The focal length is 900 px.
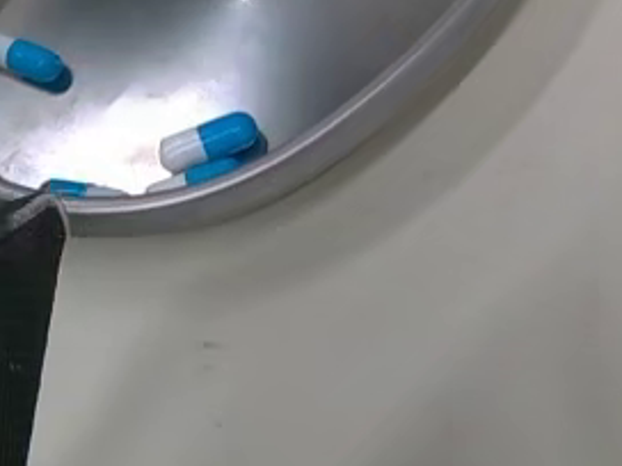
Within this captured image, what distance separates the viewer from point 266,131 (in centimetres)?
17.5

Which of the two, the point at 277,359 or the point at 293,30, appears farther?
the point at 293,30

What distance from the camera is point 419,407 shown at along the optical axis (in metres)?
0.15

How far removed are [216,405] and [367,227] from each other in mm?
42

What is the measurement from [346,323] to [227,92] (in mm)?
55

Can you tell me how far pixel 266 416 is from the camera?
0.16 meters

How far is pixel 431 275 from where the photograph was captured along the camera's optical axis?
16.1 centimetres

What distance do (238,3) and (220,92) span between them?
2.3cm

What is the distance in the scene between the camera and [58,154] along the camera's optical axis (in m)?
0.18

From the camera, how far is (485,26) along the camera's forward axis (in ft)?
0.58

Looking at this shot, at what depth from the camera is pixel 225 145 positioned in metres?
0.17

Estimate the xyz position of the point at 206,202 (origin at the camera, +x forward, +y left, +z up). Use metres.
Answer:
(0.155, 0.019, 0.005)

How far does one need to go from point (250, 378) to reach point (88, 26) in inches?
3.42

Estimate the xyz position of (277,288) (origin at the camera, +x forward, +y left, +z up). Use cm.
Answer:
(16.5, 0.7, -1.0)

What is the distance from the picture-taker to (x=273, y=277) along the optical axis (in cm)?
16.5

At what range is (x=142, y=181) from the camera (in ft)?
0.58

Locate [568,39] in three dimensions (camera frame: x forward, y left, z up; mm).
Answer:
(174, -50, 38)

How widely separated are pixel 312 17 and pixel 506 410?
9.0cm

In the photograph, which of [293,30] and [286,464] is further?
[293,30]

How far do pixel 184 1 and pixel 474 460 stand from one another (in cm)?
11.3
